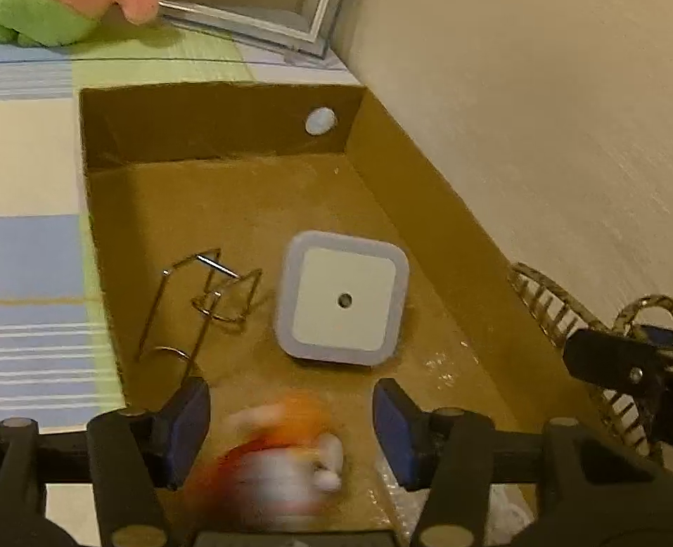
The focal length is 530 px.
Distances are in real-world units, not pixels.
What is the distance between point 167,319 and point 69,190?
0.421ft

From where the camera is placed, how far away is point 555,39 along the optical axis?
12.68 inches

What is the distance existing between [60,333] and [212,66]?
1.079ft

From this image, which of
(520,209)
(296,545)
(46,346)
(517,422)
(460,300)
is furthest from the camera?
(520,209)

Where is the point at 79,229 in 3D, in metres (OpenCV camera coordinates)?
(-0.160, -0.027, 0.300)

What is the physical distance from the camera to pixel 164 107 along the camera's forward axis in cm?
32.5

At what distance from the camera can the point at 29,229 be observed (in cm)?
28.6

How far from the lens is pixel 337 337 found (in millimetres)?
269

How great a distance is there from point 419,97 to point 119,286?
32.3 cm

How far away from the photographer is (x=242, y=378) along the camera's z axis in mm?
266

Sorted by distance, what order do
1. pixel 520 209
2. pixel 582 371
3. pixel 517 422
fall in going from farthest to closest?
pixel 520 209 > pixel 517 422 > pixel 582 371

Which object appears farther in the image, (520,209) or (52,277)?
(520,209)

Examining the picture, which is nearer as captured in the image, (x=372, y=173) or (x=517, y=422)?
(x=517, y=422)

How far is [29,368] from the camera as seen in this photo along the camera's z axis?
0.231m

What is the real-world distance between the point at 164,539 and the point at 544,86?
369mm

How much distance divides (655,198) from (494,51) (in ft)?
0.583

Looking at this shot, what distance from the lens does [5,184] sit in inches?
11.94

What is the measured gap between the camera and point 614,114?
0.293 metres

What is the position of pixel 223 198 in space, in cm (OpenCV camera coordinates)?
(-7.7, -5.1, 35.2)

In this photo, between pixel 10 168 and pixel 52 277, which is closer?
pixel 52 277

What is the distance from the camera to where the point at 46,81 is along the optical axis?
39.2cm

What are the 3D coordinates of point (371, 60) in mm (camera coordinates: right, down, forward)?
(40, -225, 525)

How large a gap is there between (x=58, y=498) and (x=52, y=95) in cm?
33.7
